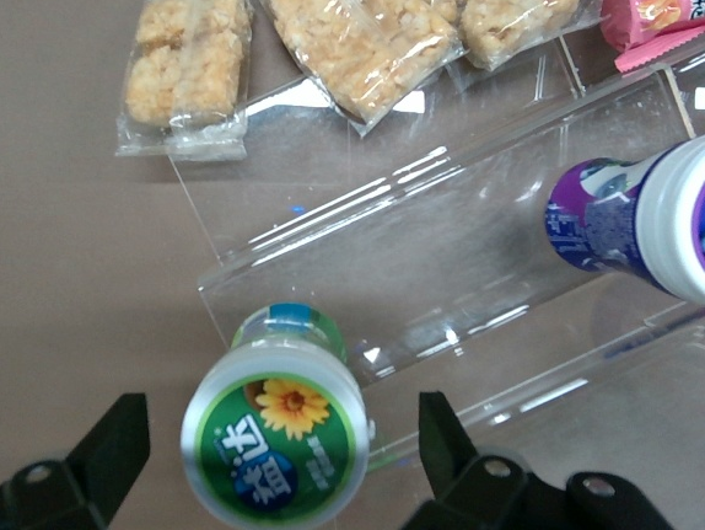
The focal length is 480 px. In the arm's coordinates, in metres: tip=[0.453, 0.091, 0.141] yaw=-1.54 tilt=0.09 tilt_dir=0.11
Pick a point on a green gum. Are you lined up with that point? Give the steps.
Green gum: pixel (275, 435)
Where the gripper would land: (287, 398)
Offset right in the image ~ -0.001 m
Offset up in the image ~ -0.002 m
Image right, in the arm's axes = (cos(yaw), sin(yaw)) = (cos(-1.54), sin(-1.54)) = (0.031, -1.000)
Image up, in the arm's axes = (-sin(yaw), cos(yaw)) = (1.000, 0.031)
Move = offset right * image right + offset up * image up = -0.001 * (0.031, -1.000) + (-0.002) * (1.000, 0.031) = (-0.002, 0.001) m
Goal = tip + move = (0.453, 0.091) + (-0.002, 0.001) = (0.451, 0.092) m
Length of the move = sqrt((-0.002)**2 + 0.001**2) = 0.002 m
Lined up (within 0.02 m)? 0.002 < 0.02, so yes
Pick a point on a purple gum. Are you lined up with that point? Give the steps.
Purple gum: pixel (639, 219)
Where the gripper would land: (287, 398)
Offset right in the image ~ 0.112 m
Offset up in the image ~ 0.057 m
Image right, in the arm's axes = (cos(yaw), sin(yaw)) = (cos(-1.54), sin(-1.54)) = (0.031, -1.000)
Image up, in the arm's axes = (-sin(yaw), cos(yaw)) = (1.000, 0.031)
Move = offset right * image right + offset up * image up = 0.112 * (0.031, -1.000) + 0.057 * (1.000, 0.031) = (0.060, -0.110) m
Goal = tip + move = (0.453, 0.091) + (0.060, -0.110) = (0.513, -0.019) m
Length of the move = sqrt(0.060**2 + (-0.110)**2) = 0.125 m
Lined up (within 0.02 m)? 0.125 >= 0.02, so no
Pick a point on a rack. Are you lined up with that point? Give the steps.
Rack: pixel (435, 260)
Where the gripper would land: (287, 398)
Offset right in the image ~ 0.083 m
Offset up in the image ~ 0.031 m
Image right, in the arm's axes = (cos(yaw), sin(yaw)) = (cos(-1.54), sin(-1.54)) = (0.031, -1.000)
Image up, in the arm's axes = (-sin(yaw), cos(yaw)) = (1.000, 0.031)
Move = offset right * image right + offset up * image up = 0.083 * (0.031, -1.000) + 0.031 * (1.000, 0.031) = (0.034, -0.082) m
Goal = tip + move = (0.453, 0.091) + (0.034, -0.082) = (0.487, 0.009) m
Length of the move = sqrt(0.034**2 + (-0.082)**2) = 0.089 m
Lined up (within 0.02 m)? 0.089 >= 0.02, so no
